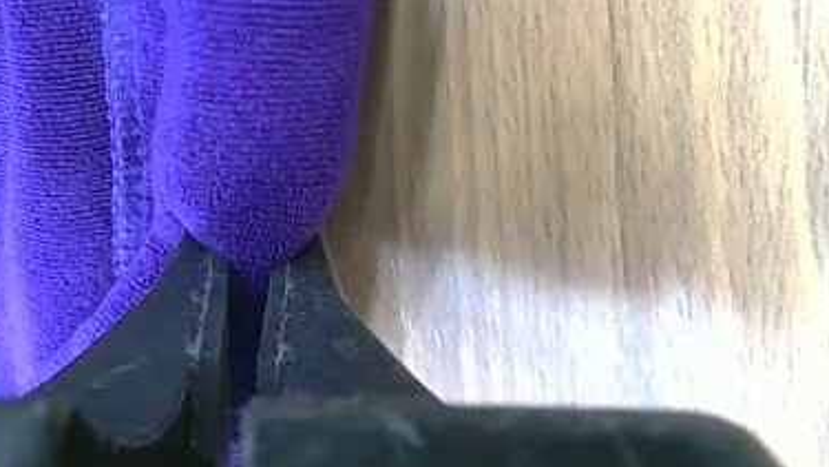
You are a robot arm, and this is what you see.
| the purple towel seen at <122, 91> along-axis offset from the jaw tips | 2.6 cm |
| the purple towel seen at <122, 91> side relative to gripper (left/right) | Left |
